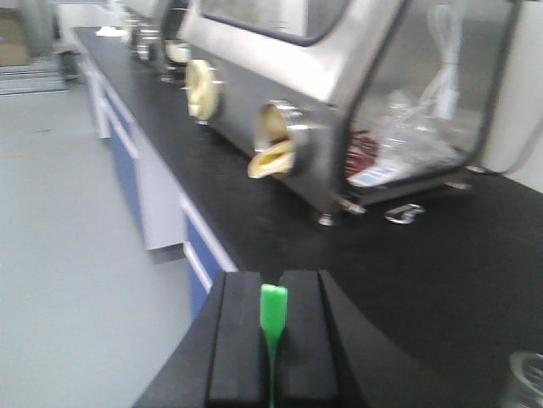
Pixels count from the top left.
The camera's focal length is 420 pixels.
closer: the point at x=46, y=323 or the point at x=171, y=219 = the point at x=46, y=323
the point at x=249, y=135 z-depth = 0.93m
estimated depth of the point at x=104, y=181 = 2.51m
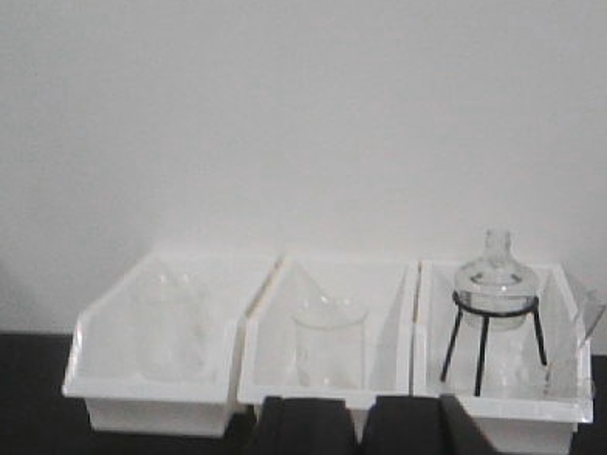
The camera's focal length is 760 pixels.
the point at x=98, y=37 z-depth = 0.85m
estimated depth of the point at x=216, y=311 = 0.87m
